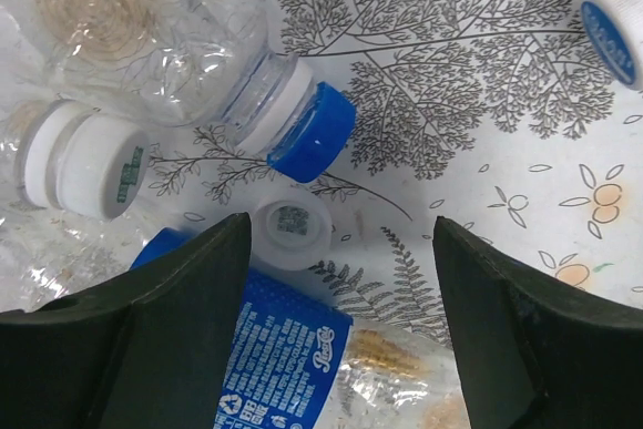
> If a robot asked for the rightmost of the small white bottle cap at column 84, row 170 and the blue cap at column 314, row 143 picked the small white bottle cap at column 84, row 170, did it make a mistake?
Yes
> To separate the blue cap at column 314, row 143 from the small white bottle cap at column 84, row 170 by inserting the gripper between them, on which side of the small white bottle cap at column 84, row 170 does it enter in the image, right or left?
Right
